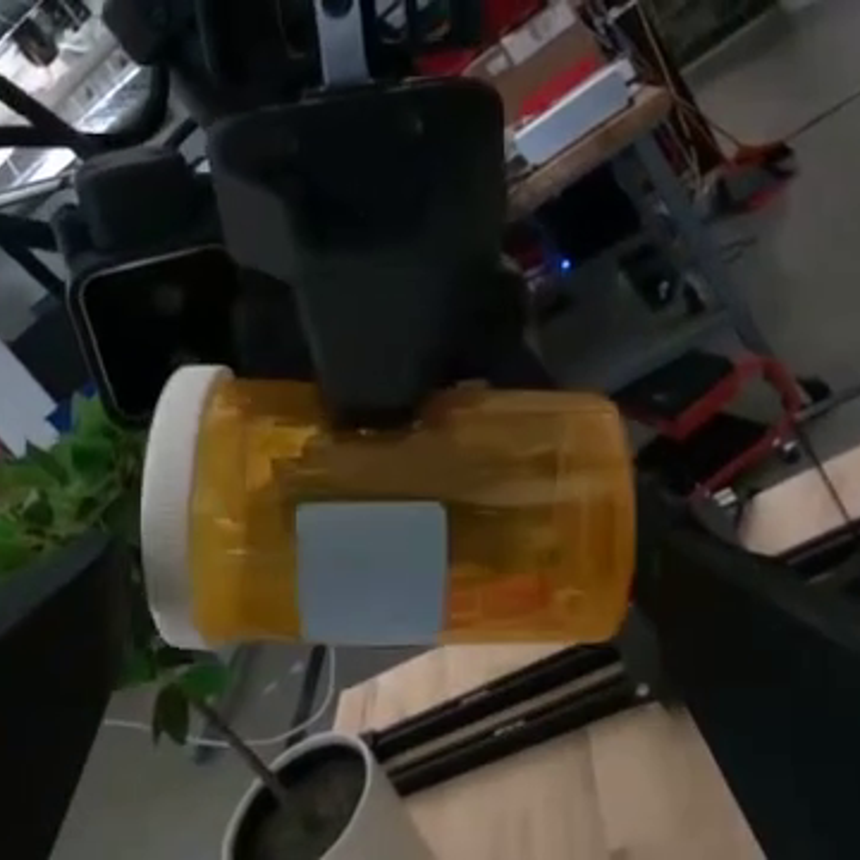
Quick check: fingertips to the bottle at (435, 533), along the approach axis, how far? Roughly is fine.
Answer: 1 centimeter.
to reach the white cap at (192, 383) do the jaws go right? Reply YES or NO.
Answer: NO.
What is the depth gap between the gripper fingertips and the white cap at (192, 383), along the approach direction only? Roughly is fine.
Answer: 3 centimeters.
